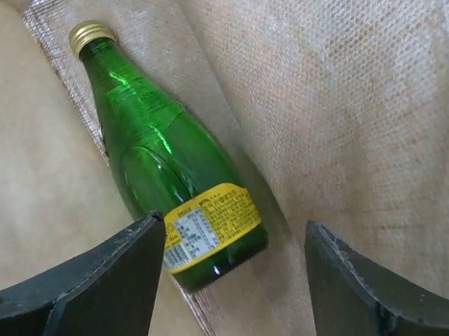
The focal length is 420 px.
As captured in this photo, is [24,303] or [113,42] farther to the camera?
[113,42]

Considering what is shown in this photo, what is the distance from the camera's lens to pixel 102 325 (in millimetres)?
90

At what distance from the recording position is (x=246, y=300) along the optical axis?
0.292 metres

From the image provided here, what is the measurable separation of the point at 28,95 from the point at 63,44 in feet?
0.211

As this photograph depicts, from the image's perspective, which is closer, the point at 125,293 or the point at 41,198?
the point at 125,293

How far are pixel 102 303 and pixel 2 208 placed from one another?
0.151 metres

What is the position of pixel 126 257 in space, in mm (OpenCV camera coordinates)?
(-25, 23, 108)

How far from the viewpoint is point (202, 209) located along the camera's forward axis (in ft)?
0.754

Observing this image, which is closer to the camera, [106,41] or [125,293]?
[125,293]

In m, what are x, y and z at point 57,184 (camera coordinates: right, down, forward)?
(-0.100, 0.010, 0.255)

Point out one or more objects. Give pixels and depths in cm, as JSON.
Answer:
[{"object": "bottle", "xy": [162, 160], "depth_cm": 24.4}]

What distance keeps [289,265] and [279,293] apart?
22mm

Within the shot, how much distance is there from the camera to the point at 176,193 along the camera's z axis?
0.237 metres

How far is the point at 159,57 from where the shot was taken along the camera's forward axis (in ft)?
0.959

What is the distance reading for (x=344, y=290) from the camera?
0.087 meters

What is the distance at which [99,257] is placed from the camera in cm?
10.4

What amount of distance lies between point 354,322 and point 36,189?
208 millimetres

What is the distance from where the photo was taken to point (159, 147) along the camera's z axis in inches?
9.75
